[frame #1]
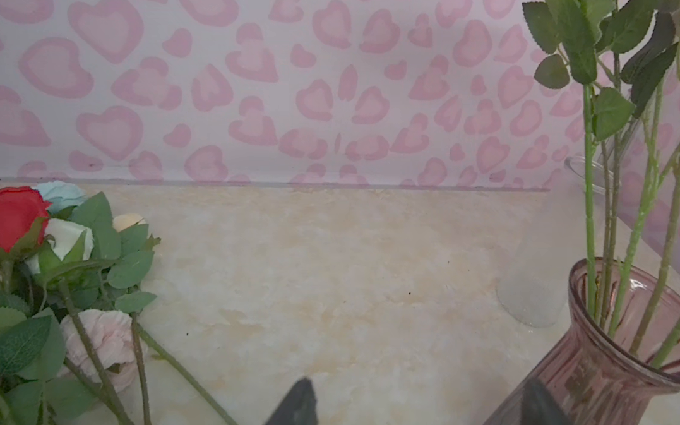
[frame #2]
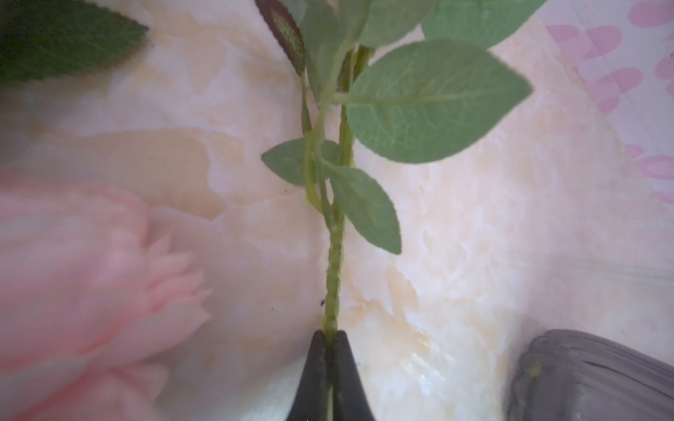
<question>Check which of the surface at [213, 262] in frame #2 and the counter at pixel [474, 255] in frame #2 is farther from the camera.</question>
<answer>The counter at pixel [474, 255] in frame #2</answer>
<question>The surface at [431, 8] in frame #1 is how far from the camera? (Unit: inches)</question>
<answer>23.5 in</answer>
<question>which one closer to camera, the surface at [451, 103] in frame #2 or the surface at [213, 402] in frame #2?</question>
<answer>The surface at [451, 103] in frame #2</answer>
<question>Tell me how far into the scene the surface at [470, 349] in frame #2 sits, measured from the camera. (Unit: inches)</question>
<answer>5.5 in</answer>
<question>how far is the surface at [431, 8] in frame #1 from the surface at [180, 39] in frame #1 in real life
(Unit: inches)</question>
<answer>13.6 in</answer>
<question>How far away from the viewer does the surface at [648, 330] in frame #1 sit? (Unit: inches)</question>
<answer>11.1 in</answer>
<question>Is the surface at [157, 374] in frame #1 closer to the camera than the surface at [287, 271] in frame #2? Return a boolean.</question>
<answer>False</answer>
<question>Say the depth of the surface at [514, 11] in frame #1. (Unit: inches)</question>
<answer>24.4 in</answer>
